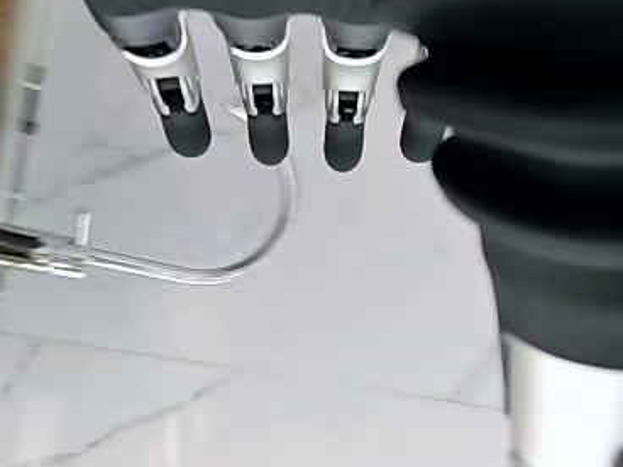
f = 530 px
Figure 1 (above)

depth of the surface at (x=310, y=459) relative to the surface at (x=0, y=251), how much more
The range offset of the surface at (x=310, y=459) beyond the surface at (x=0, y=251) is 24.3 cm.

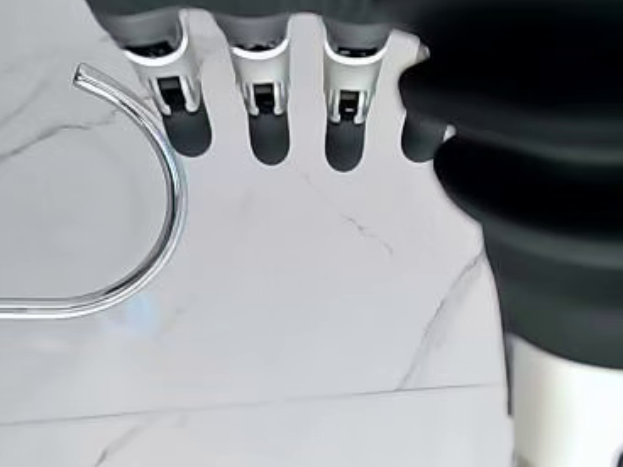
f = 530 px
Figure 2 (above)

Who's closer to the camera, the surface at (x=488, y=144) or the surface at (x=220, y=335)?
In the depth comparison of the surface at (x=488, y=144) and the surface at (x=220, y=335), the closer one is the surface at (x=488, y=144).

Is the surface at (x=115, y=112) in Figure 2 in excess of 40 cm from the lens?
Yes.

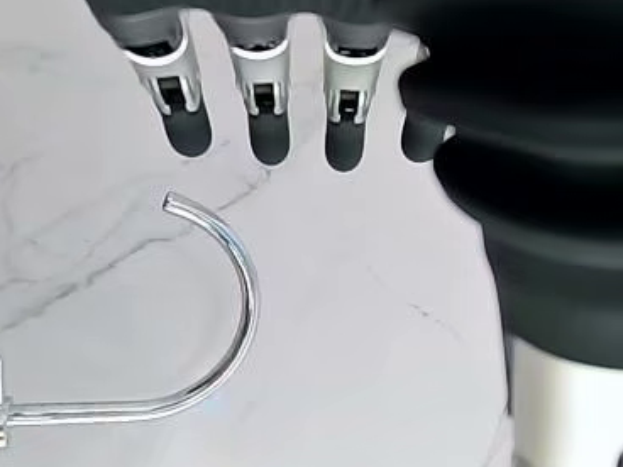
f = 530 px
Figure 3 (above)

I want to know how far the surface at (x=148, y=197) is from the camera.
The surface at (x=148, y=197) has a depth from the camera of 64.4 cm.

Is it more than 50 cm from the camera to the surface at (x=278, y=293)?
Yes.

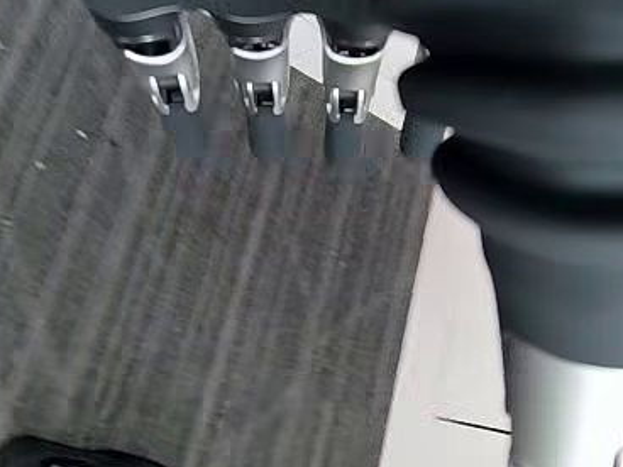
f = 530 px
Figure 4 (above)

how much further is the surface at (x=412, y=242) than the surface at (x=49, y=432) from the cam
The difference in camera distance, the surface at (x=412, y=242) minus the surface at (x=49, y=432), is 25.6 cm.

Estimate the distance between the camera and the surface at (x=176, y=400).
From the look of it, the surface at (x=176, y=400) is 61.4 cm from the camera.

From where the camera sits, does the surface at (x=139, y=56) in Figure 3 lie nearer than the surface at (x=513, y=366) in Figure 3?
No.

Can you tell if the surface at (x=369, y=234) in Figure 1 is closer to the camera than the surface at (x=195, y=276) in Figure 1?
No.

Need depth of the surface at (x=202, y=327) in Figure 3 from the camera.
From the look of it, the surface at (x=202, y=327) in Figure 3 is 63.9 cm from the camera.

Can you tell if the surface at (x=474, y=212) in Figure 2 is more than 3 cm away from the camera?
Yes.

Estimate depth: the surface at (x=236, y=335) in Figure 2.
The camera is separated from the surface at (x=236, y=335) in Figure 2 by 65.3 cm.

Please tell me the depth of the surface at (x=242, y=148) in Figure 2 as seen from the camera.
The distance from the camera to the surface at (x=242, y=148) in Figure 2 is 66.5 cm.

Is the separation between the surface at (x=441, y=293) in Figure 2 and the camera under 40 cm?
No.

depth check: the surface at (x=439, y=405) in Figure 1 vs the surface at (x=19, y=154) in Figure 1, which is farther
Of the surface at (x=439, y=405) in Figure 1 and the surface at (x=19, y=154) in Figure 1, the more remote from the camera is the surface at (x=439, y=405) in Figure 1.

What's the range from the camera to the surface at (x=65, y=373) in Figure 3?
The surface at (x=65, y=373) in Figure 3 lies at roughly 58.3 cm from the camera.

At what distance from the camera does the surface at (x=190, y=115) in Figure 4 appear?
From the lens, the surface at (x=190, y=115) in Figure 4 is about 16.5 cm away.

